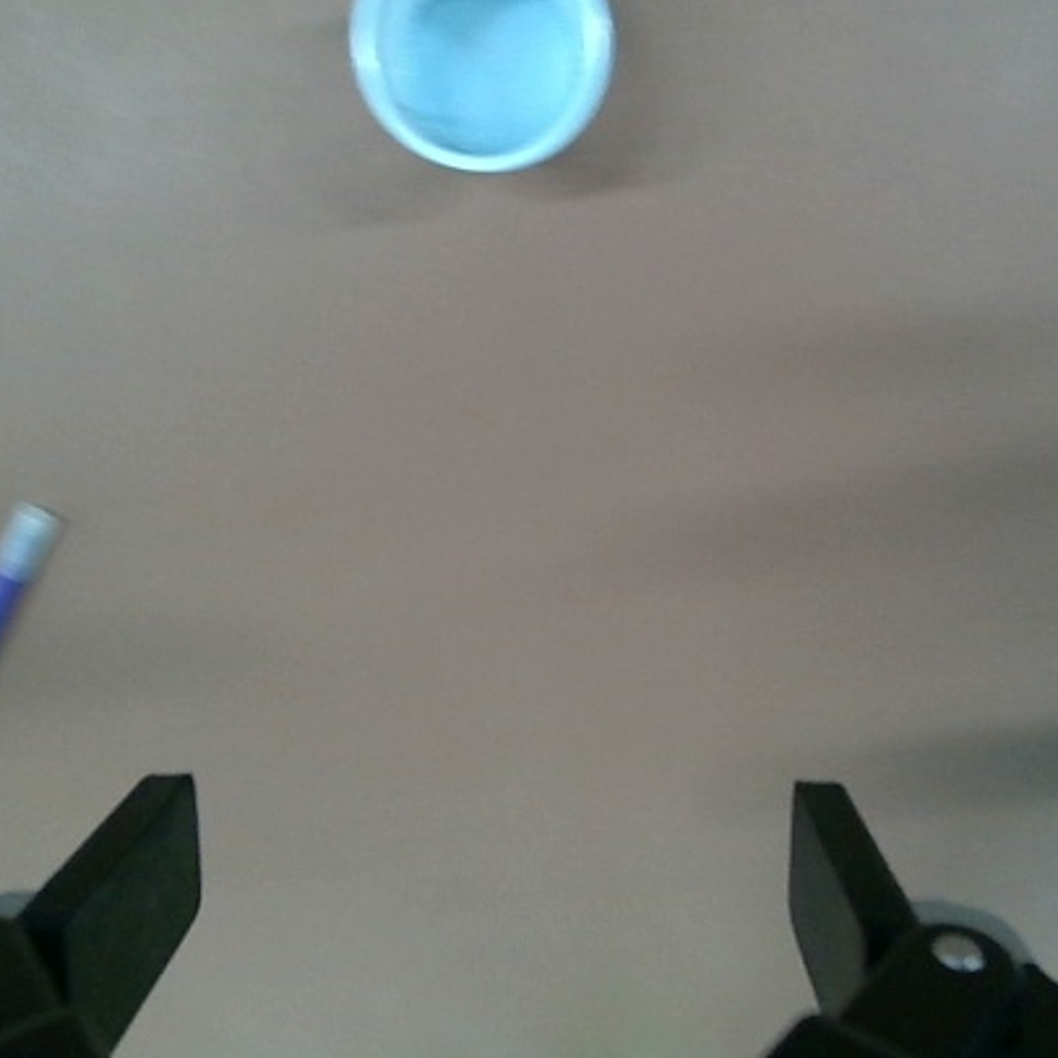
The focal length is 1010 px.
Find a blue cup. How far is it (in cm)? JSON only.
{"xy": [480, 16], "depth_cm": 44.8}
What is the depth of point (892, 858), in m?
0.572
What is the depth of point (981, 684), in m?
0.545
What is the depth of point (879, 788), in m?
0.560
